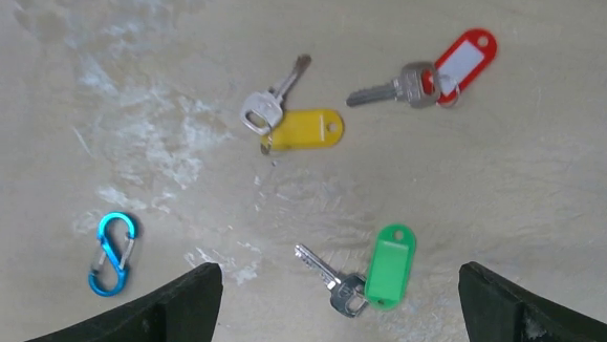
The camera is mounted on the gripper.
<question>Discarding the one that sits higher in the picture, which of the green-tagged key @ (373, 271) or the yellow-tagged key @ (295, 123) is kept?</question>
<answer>the green-tagged key</answer>
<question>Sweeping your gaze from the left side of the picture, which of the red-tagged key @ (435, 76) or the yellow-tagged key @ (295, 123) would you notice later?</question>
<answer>the red-tagged key</answer>
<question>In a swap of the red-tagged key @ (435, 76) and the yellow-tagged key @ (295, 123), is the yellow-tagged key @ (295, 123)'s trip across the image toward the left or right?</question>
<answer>right</answer>
